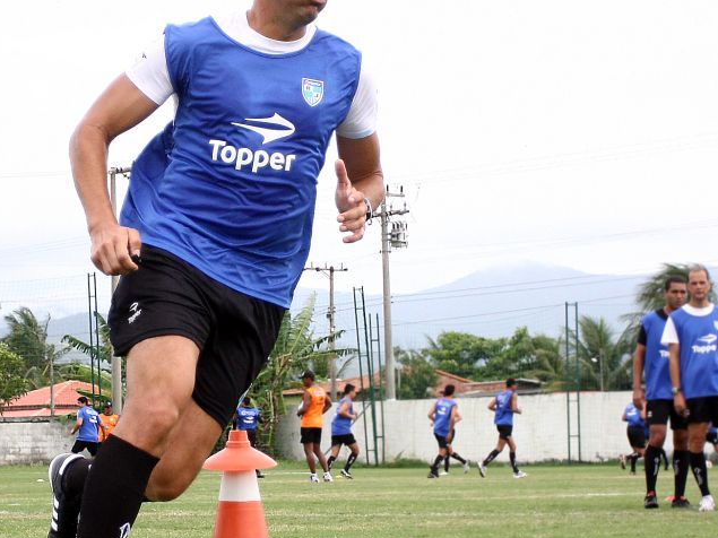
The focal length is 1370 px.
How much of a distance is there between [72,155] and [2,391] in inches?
2000

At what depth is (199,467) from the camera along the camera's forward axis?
4.24 metres

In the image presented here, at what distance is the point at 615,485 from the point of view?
18.5 m

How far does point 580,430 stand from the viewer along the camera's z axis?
119 feet

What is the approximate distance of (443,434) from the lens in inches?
1028

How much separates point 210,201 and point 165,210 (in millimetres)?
139

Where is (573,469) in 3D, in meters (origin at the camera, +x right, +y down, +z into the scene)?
(4.84, 4.52, 30.73)

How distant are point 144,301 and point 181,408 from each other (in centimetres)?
32

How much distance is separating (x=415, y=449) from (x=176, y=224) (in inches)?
1400

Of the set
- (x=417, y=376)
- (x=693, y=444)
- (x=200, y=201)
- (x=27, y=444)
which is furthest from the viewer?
(x=417, y=376)

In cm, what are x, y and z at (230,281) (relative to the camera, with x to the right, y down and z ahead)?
(-38, 4, 406)

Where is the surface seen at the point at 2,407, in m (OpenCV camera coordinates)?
(-14.42, 5.62, 56.18)

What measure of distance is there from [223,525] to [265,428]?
1435 inches

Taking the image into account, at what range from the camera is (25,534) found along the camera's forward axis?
9.09m

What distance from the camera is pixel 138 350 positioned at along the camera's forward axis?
386 centimetres

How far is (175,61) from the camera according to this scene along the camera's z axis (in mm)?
4134

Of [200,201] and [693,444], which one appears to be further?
[693,444]

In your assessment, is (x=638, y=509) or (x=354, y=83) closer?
(x=354, y=83)

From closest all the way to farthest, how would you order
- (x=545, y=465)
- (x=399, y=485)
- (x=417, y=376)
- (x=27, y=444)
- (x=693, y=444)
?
(x=693, y=444) → (x=399, y=485) → (x=545, y=465) → (x=27, y=444) → (x=417, y=376)

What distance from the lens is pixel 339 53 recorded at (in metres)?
4.44

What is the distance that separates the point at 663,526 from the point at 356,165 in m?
5.21

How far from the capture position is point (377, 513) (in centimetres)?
1143

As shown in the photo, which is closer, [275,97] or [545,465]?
[275,97]
